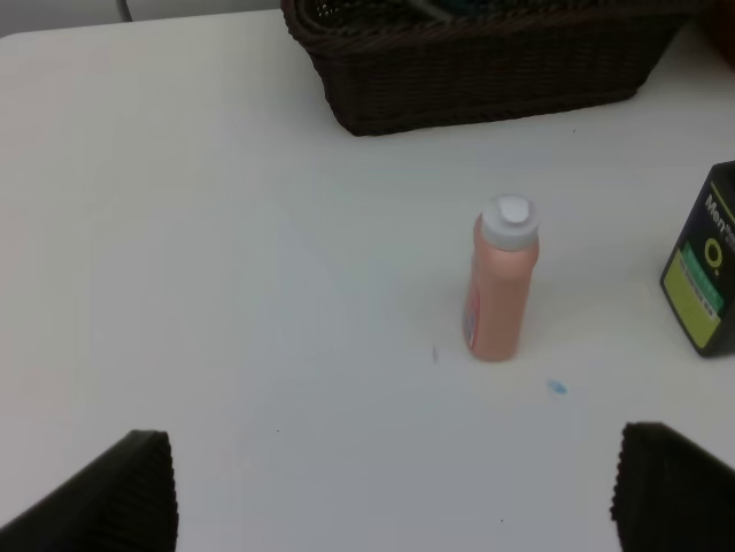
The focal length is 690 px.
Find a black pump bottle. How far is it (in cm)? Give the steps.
Pixel: (709, 275)
Opposite edges: (697, 197), (697, 352)
Size in pixels = 352 − 197 = 155 px
True size ≈ 9.3 cm
Distance from the camera = focal length × true size ÷ size in pixels = 690 × 9.3 ÷ 155 = 41.4 cm
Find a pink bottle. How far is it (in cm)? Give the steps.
Pixel: (502, 282)
Opposite edges: (470, 274), (530, 281)
Size in pixels = √((530 − 470)² + (281 − 274)²) = 60 px
True size ≈ 3.2 cm
Distance from the camera = focal length × true size ÷ size in pixels = 690 × 3.2 ÷ 60 = 36.8 cm
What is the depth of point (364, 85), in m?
0.52
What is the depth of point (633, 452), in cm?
11.5
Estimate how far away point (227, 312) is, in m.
0.46
